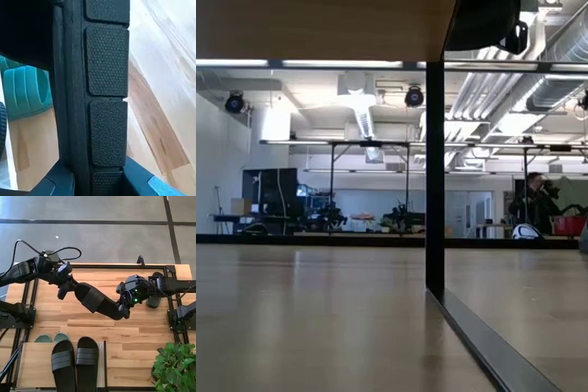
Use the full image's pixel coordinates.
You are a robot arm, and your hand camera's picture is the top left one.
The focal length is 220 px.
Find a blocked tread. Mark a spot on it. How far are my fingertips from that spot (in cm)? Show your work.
Where the fingertips would meet: at (94, 159), depth ≈ 10.9 cm
Blocked tread: at (109, 146), depth ≈ 8.0 cm
Forward = object depth − fingertip depth = 8.0 − 10.9 = -2.9 cm
Right of the fingertips ≈ 0.3 cm
Down from the fingertips ≈ -1.0 cm
Distance = √(forward² + right² + down²) = √((-2.9)² + 0.3² + (-1.0)²) = 3.1 cm
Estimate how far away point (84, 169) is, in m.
0.080
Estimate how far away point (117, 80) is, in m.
0.078
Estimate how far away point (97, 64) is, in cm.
7.6
